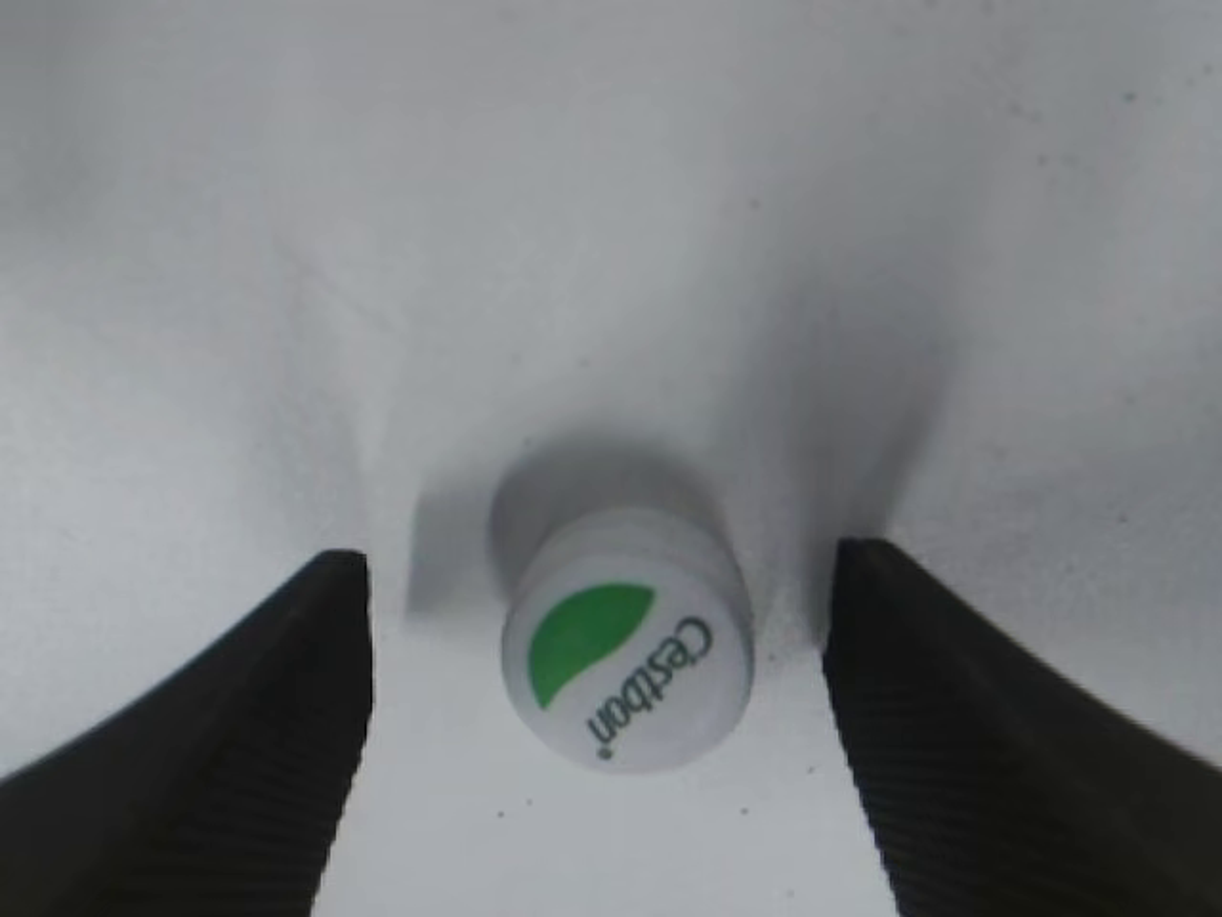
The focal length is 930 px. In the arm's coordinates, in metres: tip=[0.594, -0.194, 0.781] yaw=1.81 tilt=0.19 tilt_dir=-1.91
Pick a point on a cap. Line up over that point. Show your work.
Cap: at (627, 667)
Spot straight below the gripper: (606, 620)
Error right in the picture ≈ 0.005 m
Error up in the picture ≈ 0.002 m
Picture right, in the arm's axes = (cos(yaw), sin(yaw)) = (cos(1.81), sin(1.81)) = (-0.237, 0.972)
Picture up, in the arm's axes = (-sin(yaw), cos(yaw)) = (-0.972, -0.237)
Move = error right * picture right + error up * picture up = 0.005 * (-0.237, 0.972) + 0.002 * (-0.972, -0.237) = (-0.003, 0.004) m
Target = tip + move = (0.594, -0.194) + (-0.003, 0.004) = (0.591, -0.190) m
Distance to move = sqrt((-0.003)^2 + 0.004^2) = 0.005 m
Already lined up (within 0.02 m)? 0.005 < 0.02, so yes
